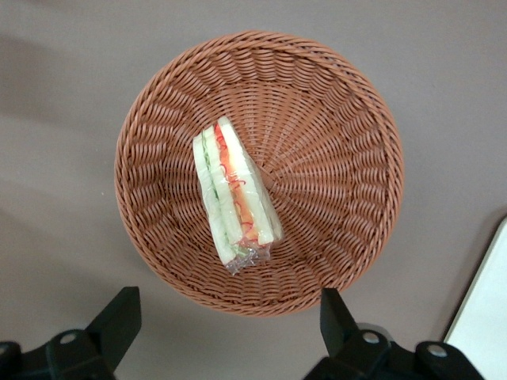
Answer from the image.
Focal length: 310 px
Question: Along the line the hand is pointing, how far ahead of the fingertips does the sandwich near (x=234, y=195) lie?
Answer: approximately 108 millimeters

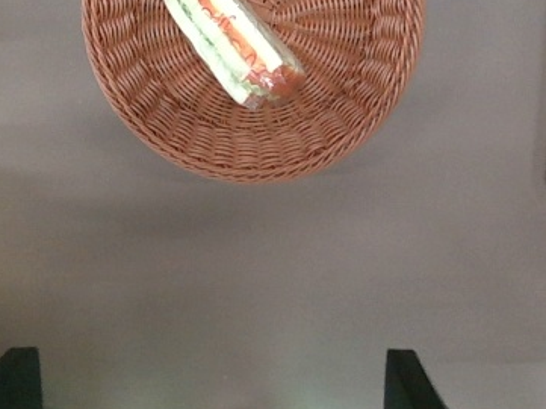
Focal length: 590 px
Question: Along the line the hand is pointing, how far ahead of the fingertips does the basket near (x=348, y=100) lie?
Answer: approximately 404 millimeters

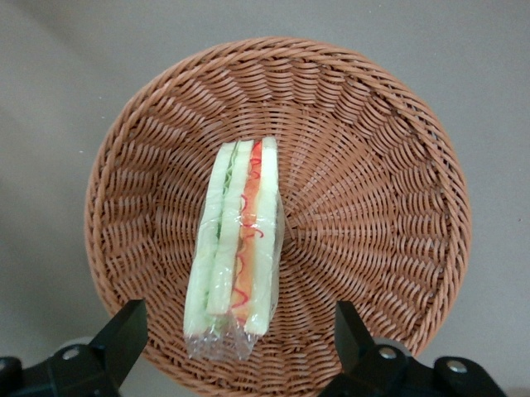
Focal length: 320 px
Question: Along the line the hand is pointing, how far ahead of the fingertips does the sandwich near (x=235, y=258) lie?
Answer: approximately 32 millimeters

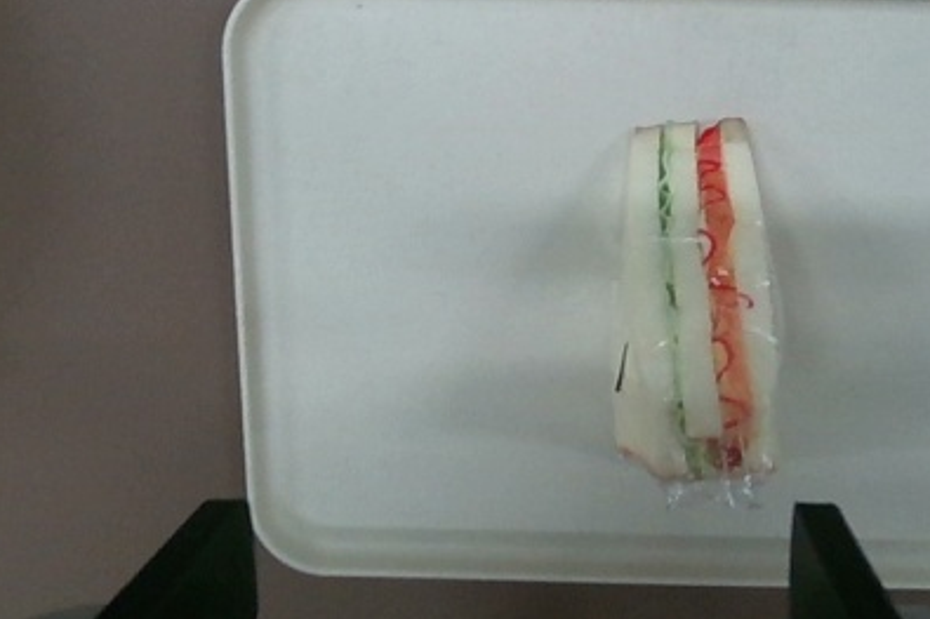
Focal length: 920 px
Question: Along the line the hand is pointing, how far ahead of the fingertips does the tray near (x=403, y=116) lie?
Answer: approximately 232 millimeters

